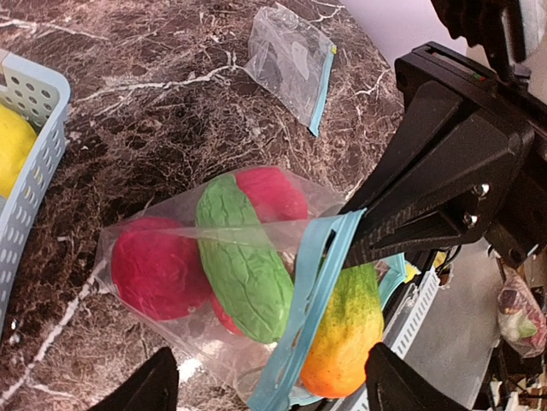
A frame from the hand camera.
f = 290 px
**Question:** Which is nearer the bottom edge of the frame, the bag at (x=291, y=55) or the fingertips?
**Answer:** the fingertips

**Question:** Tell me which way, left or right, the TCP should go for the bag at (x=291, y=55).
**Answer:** right

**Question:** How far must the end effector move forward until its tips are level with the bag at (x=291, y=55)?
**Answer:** about 34.8 cm

